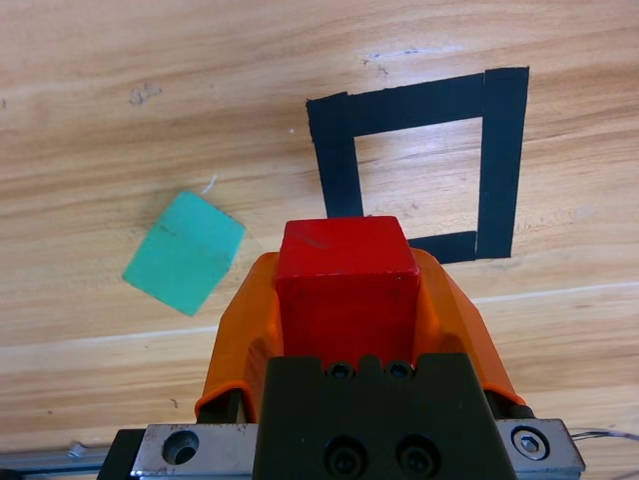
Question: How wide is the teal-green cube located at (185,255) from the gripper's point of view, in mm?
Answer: 39 millimeters

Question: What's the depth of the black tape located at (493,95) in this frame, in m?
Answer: 0.183 meters

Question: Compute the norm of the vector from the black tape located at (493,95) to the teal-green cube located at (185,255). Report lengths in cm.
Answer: 16.2 centimeters

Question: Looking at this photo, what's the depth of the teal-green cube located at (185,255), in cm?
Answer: 18.3 centimeters

